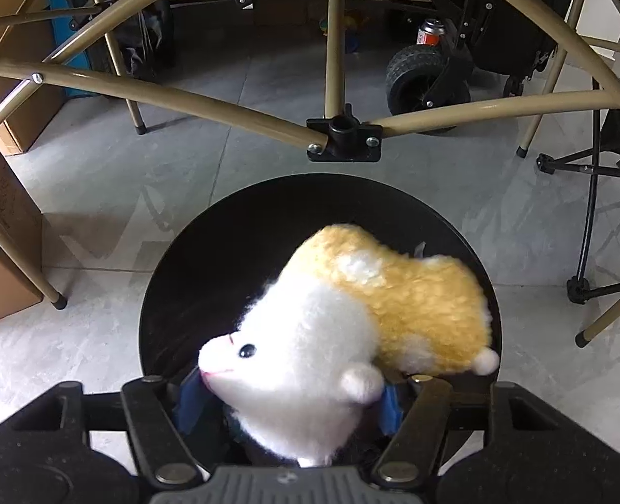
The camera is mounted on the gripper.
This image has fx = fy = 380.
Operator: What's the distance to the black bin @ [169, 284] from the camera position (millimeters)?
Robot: 236 millimeters.
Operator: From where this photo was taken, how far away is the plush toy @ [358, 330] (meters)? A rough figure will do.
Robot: 0.14 meters.
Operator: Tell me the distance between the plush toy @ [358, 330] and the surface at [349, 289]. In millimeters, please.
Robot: 19 millimeters.
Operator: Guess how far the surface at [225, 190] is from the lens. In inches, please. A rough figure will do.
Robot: 26 inches.
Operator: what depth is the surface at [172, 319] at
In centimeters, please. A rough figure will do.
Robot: 23 centimeters.
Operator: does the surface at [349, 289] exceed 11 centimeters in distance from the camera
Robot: Yes.
